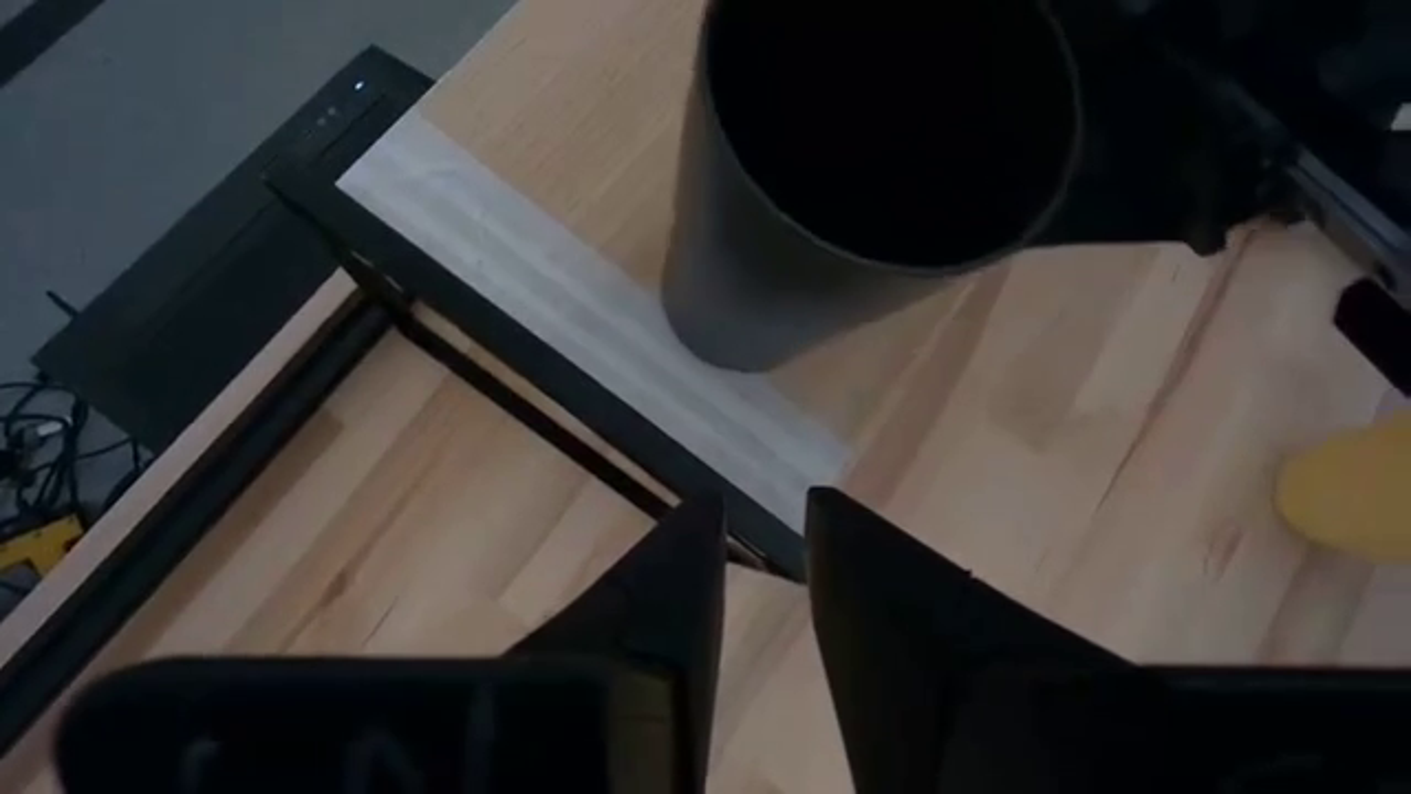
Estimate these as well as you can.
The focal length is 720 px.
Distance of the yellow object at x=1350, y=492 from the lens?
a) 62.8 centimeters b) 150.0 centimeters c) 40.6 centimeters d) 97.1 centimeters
c
